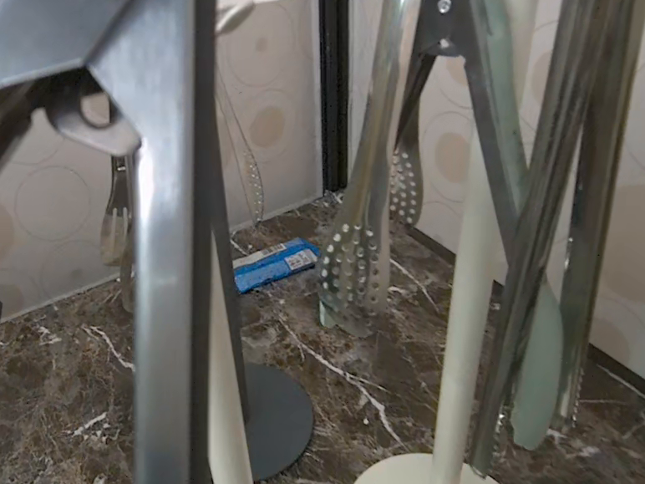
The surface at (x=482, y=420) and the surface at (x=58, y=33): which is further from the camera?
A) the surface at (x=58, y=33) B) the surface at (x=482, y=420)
B
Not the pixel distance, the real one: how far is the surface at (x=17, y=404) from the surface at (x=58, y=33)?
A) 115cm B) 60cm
B
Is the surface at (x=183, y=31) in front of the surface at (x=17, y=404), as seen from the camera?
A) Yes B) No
A
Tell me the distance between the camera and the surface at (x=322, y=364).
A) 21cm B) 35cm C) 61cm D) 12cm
C
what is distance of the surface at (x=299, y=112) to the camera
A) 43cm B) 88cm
B
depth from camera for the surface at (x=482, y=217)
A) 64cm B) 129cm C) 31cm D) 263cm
C
